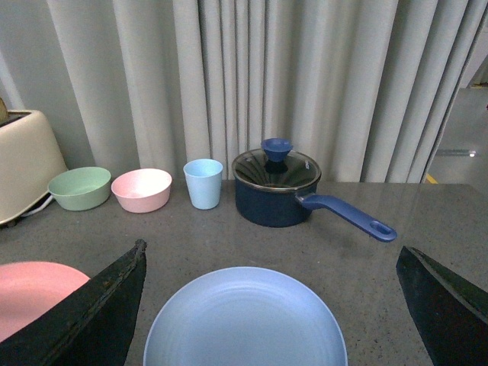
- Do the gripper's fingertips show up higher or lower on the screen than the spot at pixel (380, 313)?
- higher
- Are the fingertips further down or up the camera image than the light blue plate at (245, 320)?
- up
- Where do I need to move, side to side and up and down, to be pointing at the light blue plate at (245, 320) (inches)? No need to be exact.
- 0 inches to the left, 11 inches down
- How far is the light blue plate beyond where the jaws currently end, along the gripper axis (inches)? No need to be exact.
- 7 inches
